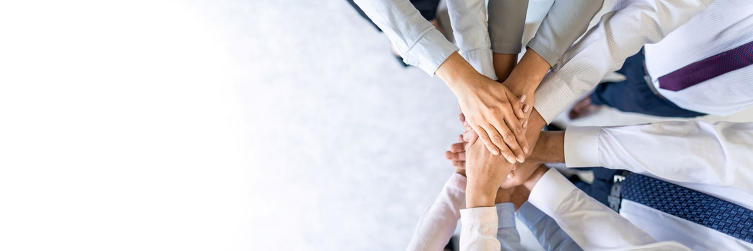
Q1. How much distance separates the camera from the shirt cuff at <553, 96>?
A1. Around 100.0 cm.

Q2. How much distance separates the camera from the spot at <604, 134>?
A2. Around 98.1 cm.

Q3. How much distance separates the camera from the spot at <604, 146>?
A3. Around 97.7 cm.

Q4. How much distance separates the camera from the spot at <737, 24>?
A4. Around 88.6 cm.

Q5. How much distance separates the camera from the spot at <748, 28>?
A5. Around 87.3 cm.

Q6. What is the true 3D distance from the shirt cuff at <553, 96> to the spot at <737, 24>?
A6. Best guess: 32.5 cm.

